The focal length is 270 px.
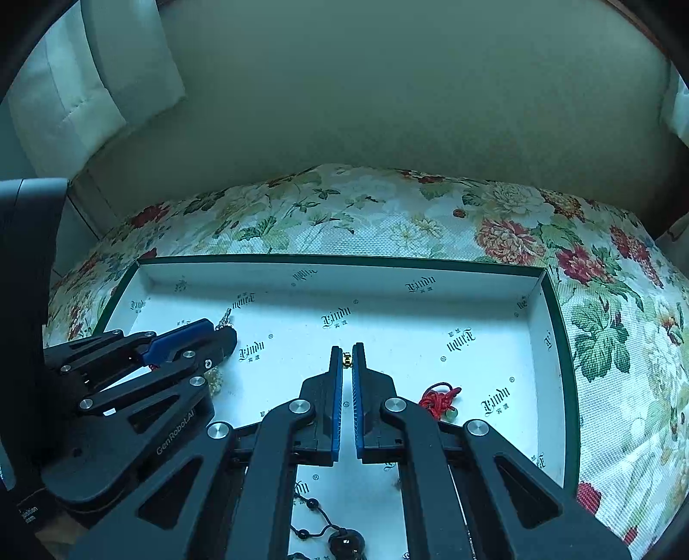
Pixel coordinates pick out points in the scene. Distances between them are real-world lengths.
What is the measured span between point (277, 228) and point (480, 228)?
19.2 centimetres

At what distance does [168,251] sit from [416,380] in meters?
0.315

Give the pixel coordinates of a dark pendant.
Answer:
(340, 540)

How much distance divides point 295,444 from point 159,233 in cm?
38.4

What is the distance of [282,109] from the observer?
28.7cm

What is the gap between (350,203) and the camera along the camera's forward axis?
24.3cm

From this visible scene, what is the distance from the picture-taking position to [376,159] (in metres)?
0.330

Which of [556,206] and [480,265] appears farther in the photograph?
[556,206]

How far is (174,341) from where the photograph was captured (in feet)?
0.419

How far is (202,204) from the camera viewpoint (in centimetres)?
33.4

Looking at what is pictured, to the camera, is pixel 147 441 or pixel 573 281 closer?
pixel 147 441

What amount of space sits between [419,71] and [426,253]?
0.237 meters

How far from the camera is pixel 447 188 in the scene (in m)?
0.260

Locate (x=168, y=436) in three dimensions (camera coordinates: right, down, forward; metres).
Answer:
(-0.061, 0.050, 0.063)

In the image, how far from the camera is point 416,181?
0.876ft

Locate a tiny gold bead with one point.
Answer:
[347,359]

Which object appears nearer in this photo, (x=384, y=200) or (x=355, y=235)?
(x=355, y=235)

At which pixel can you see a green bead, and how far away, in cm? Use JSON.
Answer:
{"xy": [451, 414], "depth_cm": 11.8}

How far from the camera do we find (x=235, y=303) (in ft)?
0.603

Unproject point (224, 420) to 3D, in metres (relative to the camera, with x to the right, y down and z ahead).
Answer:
(-0.074, 0.080, 0.132)
